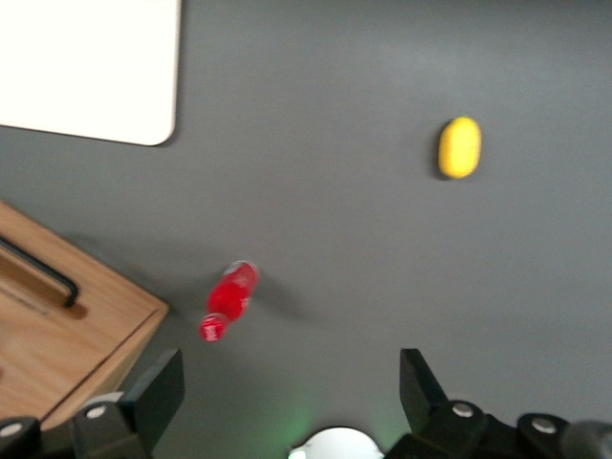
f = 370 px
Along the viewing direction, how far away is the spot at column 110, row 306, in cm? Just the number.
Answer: 53.0
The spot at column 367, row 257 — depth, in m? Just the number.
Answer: 0.603
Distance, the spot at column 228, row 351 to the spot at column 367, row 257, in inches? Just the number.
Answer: 11.6
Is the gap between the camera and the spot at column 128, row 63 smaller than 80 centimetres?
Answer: Yes.
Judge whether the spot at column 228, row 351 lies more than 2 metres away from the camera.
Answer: No.
